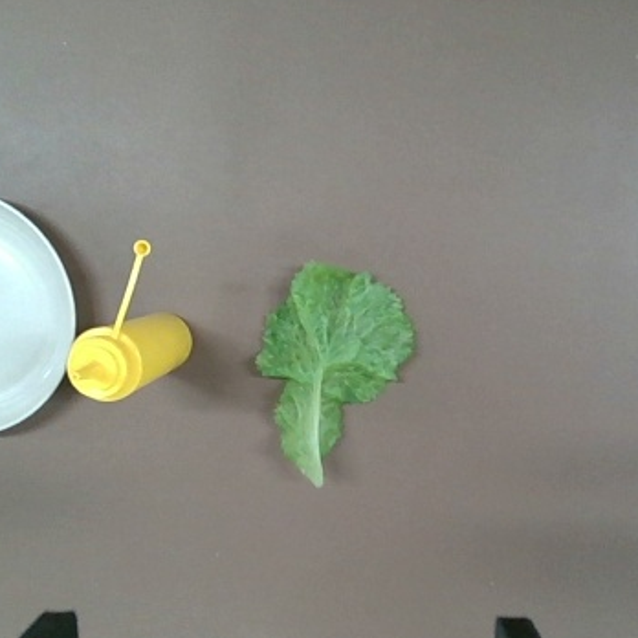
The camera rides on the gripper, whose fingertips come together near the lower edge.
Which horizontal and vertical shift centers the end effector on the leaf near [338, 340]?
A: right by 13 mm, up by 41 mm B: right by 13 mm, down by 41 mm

A

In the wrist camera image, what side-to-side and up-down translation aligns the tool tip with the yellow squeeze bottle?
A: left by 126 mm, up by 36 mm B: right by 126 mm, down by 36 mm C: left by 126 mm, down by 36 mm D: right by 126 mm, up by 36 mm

A

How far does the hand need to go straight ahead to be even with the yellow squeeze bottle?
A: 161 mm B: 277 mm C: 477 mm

B

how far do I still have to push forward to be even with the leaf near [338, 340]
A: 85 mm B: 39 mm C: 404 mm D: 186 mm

C

